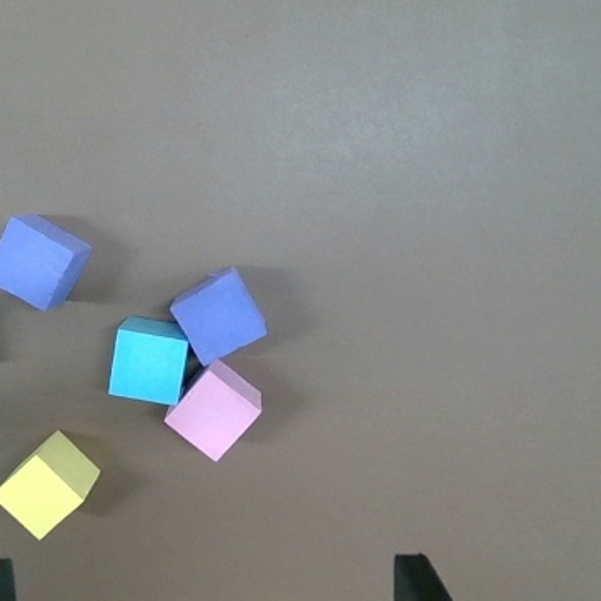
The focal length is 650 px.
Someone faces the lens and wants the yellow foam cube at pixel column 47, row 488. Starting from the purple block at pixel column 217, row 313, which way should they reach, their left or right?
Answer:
right
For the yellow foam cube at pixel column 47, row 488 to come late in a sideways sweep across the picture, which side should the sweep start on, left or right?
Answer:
right
